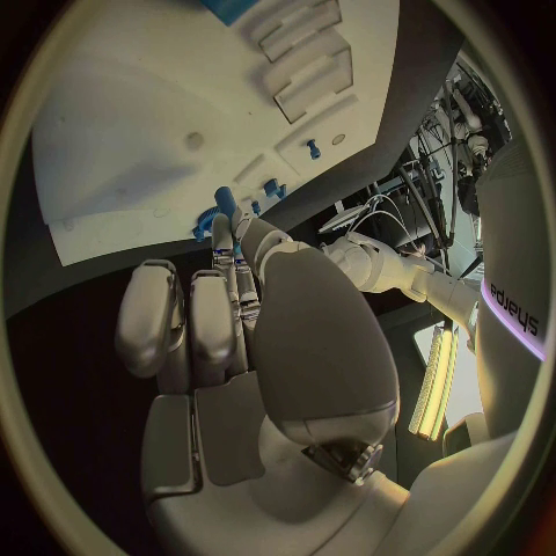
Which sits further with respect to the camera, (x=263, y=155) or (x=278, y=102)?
(x=263, y=155)

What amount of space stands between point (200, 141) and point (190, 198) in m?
0.08

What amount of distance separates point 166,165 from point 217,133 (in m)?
0.05

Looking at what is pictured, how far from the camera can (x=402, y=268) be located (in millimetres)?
352

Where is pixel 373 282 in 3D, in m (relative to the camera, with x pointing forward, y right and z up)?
(0.325, 0.236, -0.009)

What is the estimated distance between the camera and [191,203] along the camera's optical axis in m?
0.19

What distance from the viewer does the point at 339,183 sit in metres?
0.42

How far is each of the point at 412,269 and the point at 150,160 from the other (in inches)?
23.43

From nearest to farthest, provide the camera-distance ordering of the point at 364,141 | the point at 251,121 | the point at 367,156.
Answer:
the point at 251,121
the point at 364,141
the point at 367,156

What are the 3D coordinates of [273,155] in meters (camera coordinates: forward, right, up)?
(0.188, 0.000, 0.133)

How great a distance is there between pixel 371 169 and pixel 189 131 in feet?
1.66

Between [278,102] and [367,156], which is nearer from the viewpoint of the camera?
[278,102]

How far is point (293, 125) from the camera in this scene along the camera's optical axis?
0.15 meters

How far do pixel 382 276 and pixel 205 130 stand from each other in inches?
15.87

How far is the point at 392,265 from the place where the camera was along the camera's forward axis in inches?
12.88

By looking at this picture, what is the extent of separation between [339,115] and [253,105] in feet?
0.37

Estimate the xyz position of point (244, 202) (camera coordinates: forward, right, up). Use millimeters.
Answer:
(278, -54, 114)

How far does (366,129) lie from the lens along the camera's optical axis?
0.618 feet

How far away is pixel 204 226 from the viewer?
258mm

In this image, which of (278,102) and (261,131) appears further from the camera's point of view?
(261,131)

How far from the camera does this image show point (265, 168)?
0.21 metres

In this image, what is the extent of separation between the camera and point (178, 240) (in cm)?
29.2

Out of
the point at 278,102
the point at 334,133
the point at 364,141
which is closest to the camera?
the point at 278,102
